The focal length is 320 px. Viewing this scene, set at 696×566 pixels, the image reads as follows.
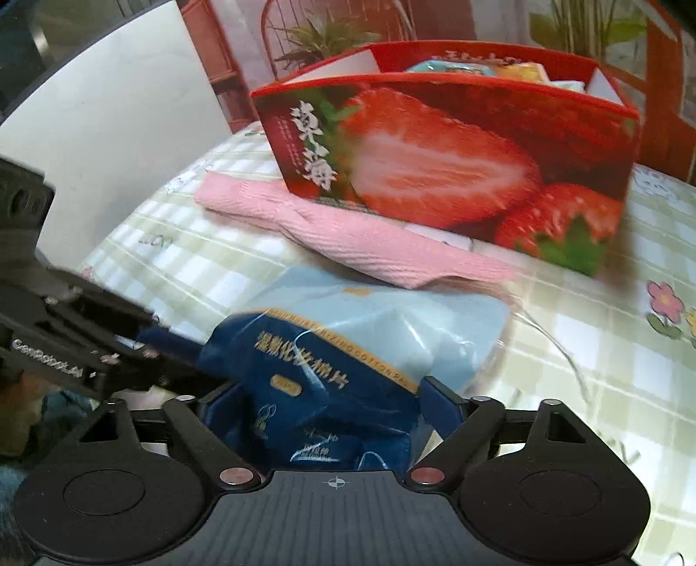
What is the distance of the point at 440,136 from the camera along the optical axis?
19.3 centimetres

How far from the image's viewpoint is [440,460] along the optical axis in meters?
0.062

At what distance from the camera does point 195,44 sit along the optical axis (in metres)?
0.736

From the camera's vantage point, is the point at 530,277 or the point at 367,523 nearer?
the point at 367,523

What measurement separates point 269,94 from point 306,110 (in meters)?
0.044

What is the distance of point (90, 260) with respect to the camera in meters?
0.452

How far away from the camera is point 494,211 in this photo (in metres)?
0.213

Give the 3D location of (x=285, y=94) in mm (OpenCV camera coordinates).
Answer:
(-40, -181, 239)

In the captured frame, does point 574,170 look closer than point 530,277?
Yes

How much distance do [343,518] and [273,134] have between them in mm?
321

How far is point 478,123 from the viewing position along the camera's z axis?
168 mm

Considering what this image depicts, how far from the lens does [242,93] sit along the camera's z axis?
83.0 centimetres

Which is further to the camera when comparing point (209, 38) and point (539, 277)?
point (209, 38)

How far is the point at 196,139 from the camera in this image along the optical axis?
1.056 meters

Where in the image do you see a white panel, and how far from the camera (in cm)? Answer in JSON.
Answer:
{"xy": [109, 144], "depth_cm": 90.4}

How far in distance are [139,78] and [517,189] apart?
1.277 metres

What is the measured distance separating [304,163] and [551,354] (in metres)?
0.269

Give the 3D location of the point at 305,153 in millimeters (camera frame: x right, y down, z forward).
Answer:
(-25, -142, 286)
